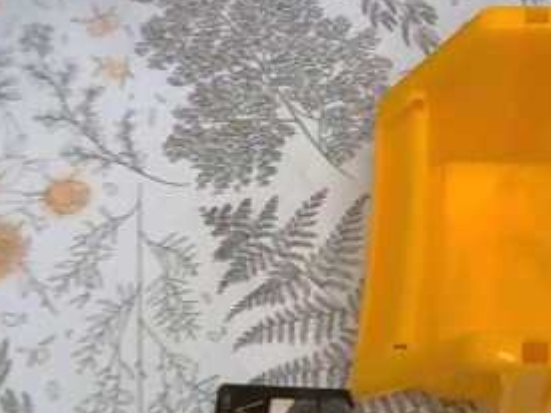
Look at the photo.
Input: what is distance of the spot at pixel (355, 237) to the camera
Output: 12.6 inches, roughly.
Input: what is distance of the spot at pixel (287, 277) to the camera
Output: 12.5 inches, roughly.
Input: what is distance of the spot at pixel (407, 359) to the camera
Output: 9.2 inches, roughly.
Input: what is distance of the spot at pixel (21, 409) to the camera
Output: 12.3 inches, roughly.
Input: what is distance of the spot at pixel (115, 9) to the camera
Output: 15.9 inches, roughly.
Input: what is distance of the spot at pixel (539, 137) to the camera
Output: 11.8 inches, roughly.
